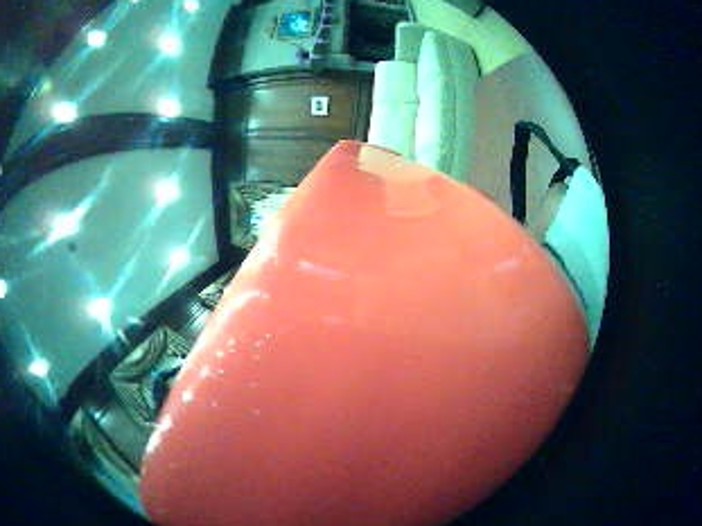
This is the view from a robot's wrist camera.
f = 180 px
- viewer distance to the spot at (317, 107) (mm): 2448
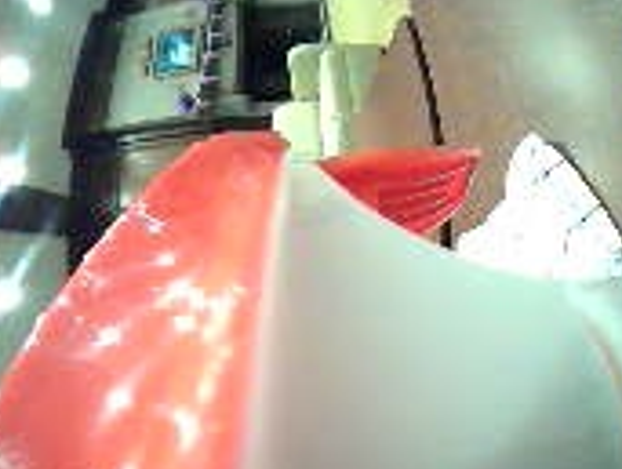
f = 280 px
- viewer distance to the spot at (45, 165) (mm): 2922
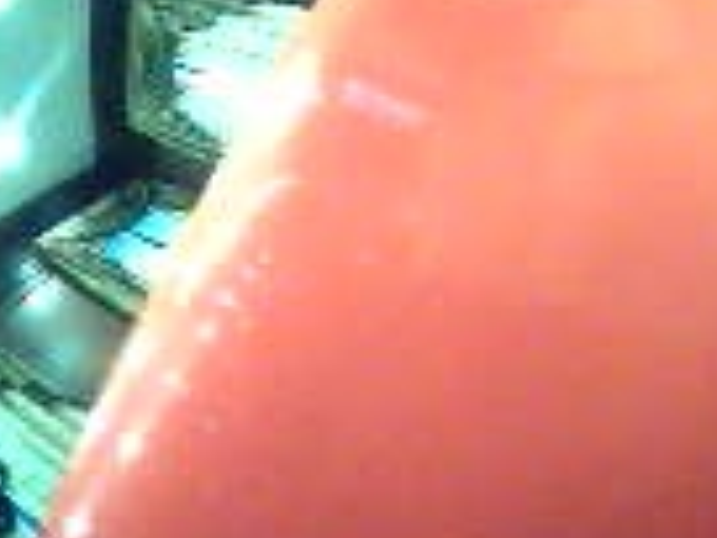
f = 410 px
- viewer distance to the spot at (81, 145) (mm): 3711
